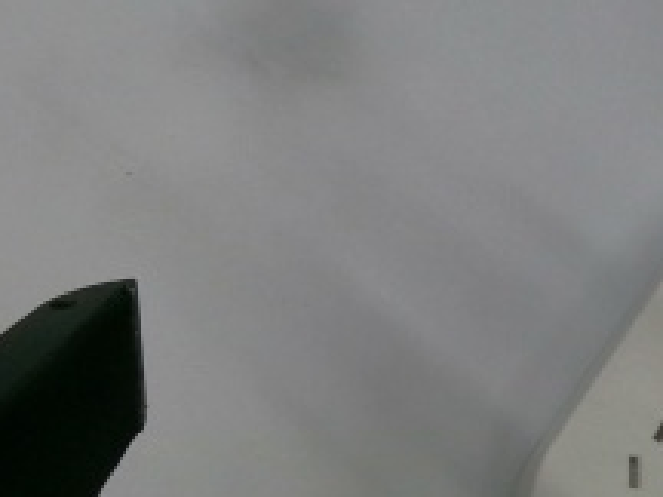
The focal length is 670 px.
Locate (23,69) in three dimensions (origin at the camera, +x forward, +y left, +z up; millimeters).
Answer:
(277, 124, 73)

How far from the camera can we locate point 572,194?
234mm

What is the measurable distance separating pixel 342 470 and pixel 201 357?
58 mm

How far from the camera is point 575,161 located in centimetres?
24.0

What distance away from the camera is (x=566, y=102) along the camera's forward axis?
0.252m

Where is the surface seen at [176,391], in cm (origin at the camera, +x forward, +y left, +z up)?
(21.5, 4.9, -4.5)

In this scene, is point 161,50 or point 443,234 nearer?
point 443,234

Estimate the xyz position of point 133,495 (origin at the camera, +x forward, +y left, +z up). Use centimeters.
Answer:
(20.2, 5.9, -7.4)

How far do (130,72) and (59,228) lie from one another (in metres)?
0.072

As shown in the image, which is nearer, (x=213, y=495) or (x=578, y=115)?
(x=213, y=495)

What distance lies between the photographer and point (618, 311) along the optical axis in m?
0.214

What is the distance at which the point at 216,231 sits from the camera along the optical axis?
0.238 meters

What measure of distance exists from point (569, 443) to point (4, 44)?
26.4 cm

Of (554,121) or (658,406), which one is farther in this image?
(554,121)

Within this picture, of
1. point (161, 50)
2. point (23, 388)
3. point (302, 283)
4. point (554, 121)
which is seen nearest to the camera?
point (23, 388)

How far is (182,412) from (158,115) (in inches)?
4.58

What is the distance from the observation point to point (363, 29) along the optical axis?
0.274m

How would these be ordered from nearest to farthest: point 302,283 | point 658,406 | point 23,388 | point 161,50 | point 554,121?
1. point 23,388
2. point 658,406
3. point 302,283
4. point 554,121
5. point 161,50

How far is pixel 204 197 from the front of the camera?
0.245 m

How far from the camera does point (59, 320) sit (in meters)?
0.081

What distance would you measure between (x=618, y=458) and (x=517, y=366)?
4.8cm

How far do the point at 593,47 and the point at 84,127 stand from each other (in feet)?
0.664

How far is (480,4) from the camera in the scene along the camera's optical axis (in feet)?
0.904
